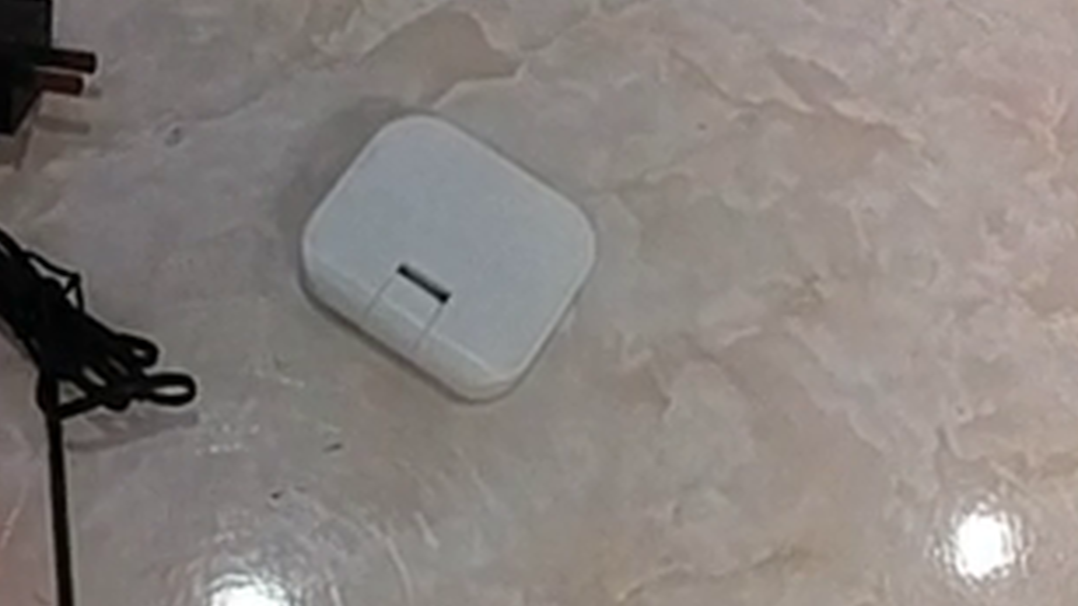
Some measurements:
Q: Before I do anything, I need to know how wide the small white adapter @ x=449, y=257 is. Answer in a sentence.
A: It measures about 2.5in.
